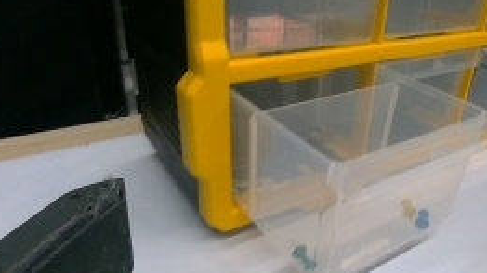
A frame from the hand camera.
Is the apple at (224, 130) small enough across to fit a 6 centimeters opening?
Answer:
There isn't an apple in this view.
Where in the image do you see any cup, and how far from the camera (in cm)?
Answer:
I don't see any cup in this image.
